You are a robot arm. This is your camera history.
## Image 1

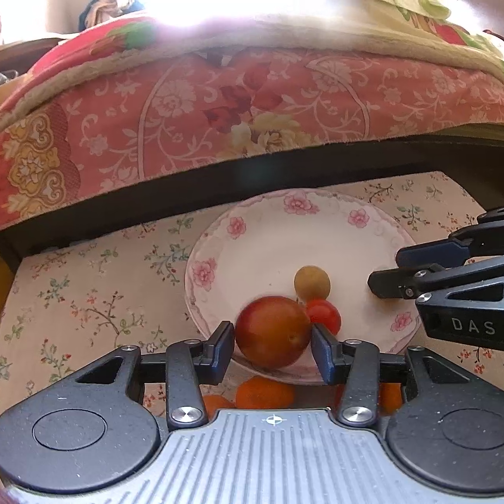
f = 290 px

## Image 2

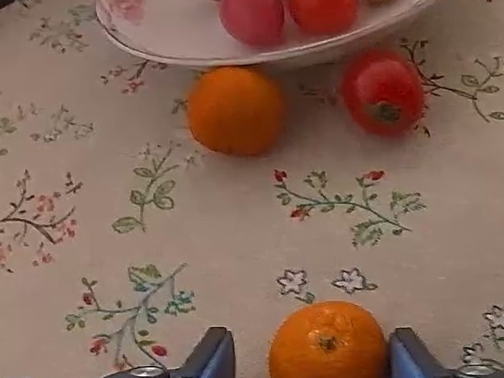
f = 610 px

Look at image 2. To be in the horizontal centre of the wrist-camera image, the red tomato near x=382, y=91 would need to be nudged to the left.
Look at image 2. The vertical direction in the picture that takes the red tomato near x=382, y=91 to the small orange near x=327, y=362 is down.
